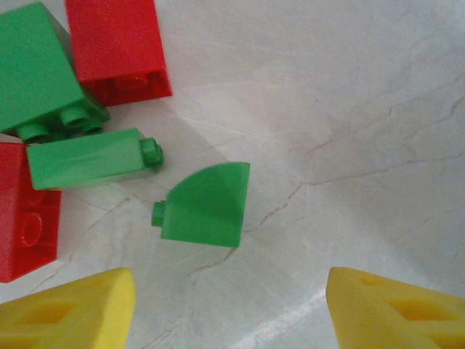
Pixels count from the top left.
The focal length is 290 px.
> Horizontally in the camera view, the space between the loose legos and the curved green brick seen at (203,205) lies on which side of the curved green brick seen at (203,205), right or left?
left
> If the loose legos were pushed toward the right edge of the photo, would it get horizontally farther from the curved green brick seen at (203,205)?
no
